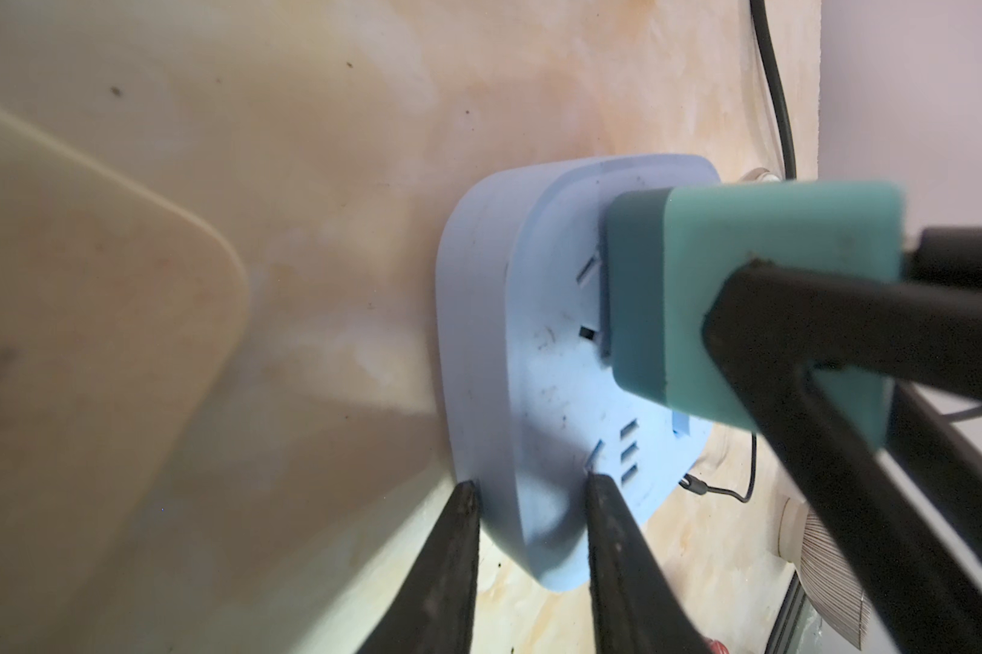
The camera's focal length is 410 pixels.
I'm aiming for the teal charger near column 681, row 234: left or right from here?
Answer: Right
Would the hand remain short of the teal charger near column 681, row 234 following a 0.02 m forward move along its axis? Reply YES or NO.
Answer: NO
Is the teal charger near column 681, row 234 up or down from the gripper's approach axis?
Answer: Up
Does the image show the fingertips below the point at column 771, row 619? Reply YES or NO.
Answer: NO
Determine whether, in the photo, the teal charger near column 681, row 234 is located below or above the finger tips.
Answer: Above
